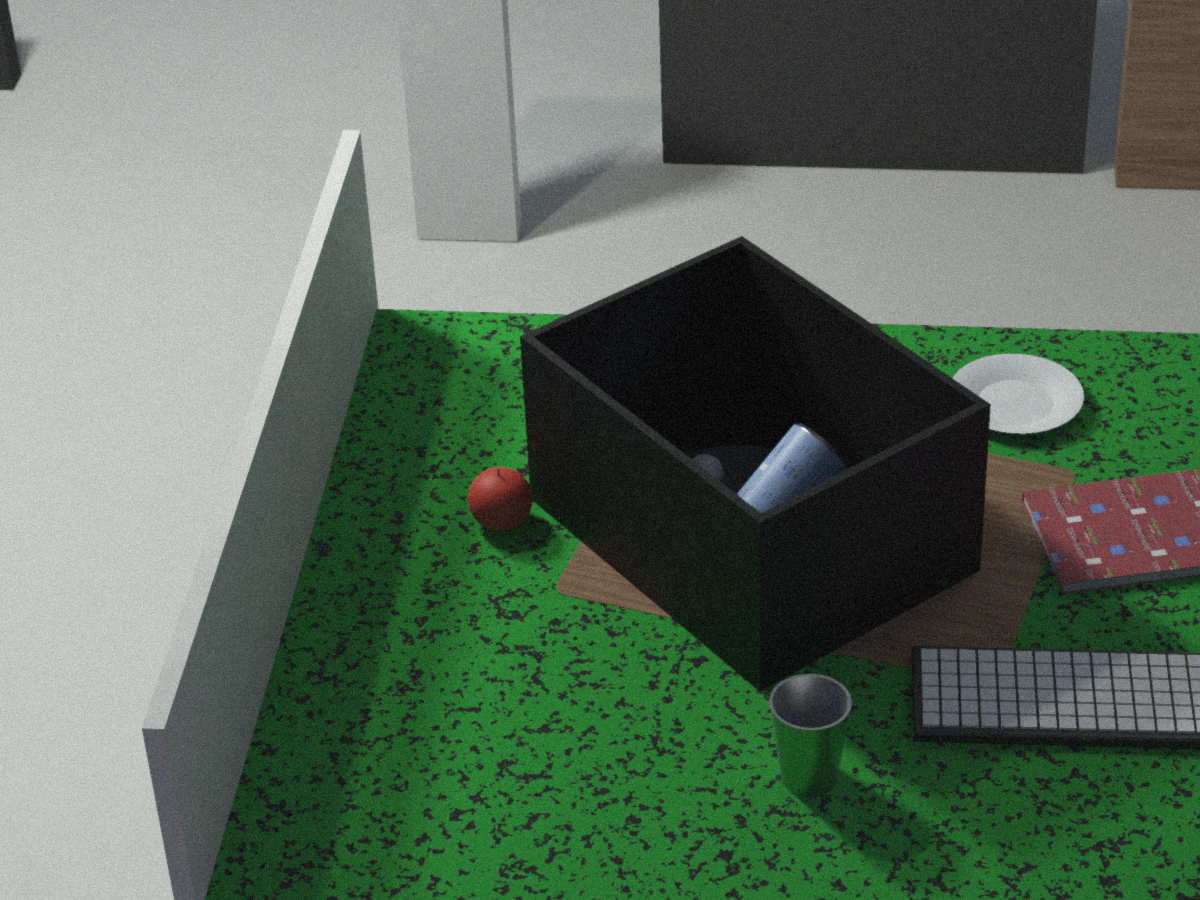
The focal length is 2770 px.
For this image, determine the depth of the keyboard at [1056, 697]. Answer in a sentence. Answer: Relative to the camera, the keyboard at [1056, 697] sits at a depth of 2.75 m.
For this image, determine the depth of the can at [792, 469]. Answer in a sentence. Answer: Relative to the camera, the can at [792, 469] sits at a depth of 2.92 m.
For this image, determine the depth of the cup at [810, 731]. Answer in a sentence. Answer: Relative to the camera, the cup at [810, 731] sits at a depth of 2.61 m.
For this image, determine the depth of the plate at [1023, 391]. Answer in a sentence. Answer: Relative to the camera, the plate at [1023, 391] sits at a depth of 3.17 m.
For this image, determine the depth of point [970, 144]. Answer in a sentence. Answer: Relative to the camera, point [970, 144] sits at a depth of 4.87 m.
For this image, determine the depth of point [840, 607]. Answer in a sentence. Answer: Relative to the camera, point [840, 607] sits at a depth of 2.81 m.
